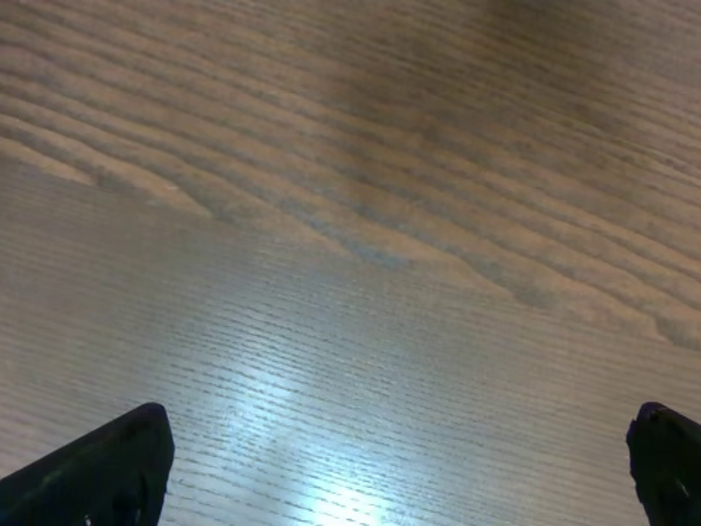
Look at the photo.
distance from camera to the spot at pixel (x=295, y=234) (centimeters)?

24.7

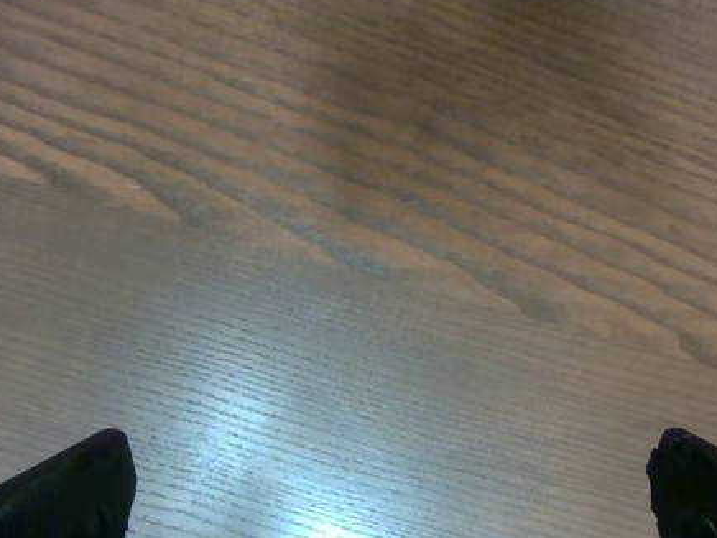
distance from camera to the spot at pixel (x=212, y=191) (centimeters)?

24.4

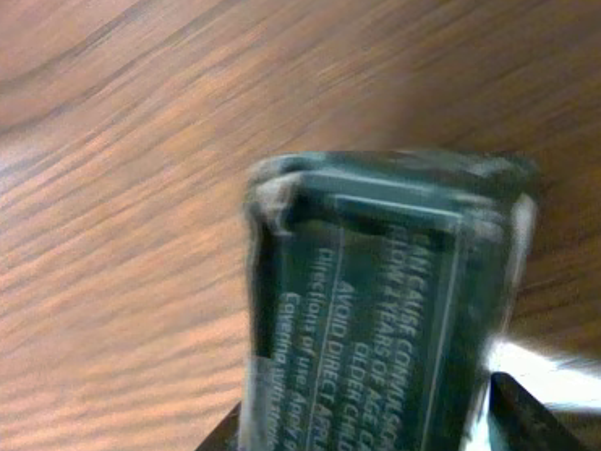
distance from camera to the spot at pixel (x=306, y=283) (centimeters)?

6.2

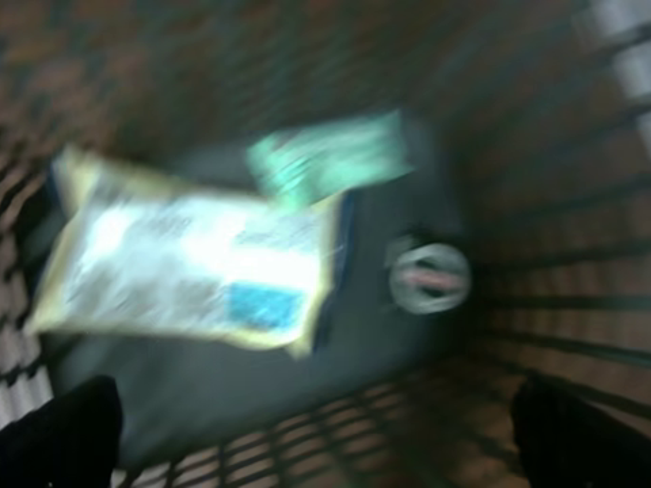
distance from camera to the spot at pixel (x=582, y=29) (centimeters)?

24.2

